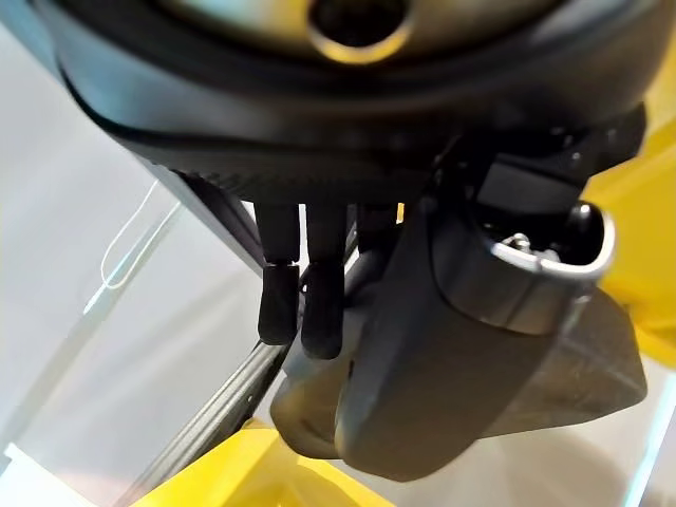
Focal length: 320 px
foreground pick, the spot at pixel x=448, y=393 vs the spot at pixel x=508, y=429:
the spot at pixel x=448, y=393
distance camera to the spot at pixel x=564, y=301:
0.07 m
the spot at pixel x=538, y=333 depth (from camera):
0.07 m
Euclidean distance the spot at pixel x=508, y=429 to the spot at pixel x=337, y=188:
0.11 m
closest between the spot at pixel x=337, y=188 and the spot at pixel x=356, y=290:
the spot at pixel x=337, y=188
